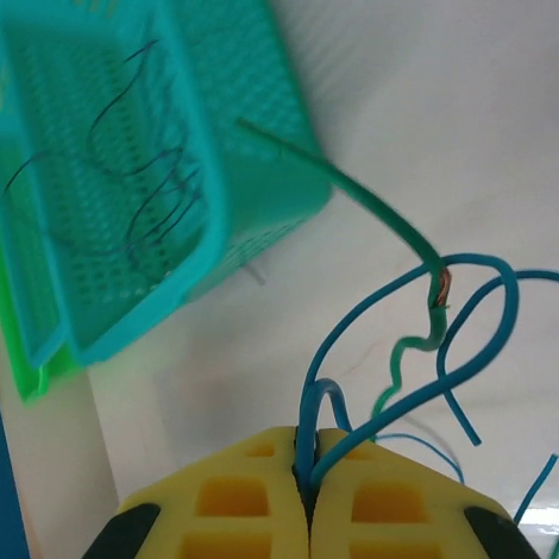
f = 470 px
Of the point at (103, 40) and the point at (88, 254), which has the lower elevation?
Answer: The point at (103, 40).
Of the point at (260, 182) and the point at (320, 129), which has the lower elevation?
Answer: The point at (320, 129).
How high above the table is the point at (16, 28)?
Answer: About 9.9 centimeters.
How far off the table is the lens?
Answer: About 19.7 centimeters.
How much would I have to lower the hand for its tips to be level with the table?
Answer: About 14.2 centimeters.
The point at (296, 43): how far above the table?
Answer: About 0.0 centimeters.
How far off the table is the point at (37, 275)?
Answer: About 8.1 centimeters.
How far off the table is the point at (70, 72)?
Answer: About 6.4 centimeters.
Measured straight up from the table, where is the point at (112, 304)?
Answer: About 7.8 centimeters.
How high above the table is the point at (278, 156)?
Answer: About 4.7 centimeters.
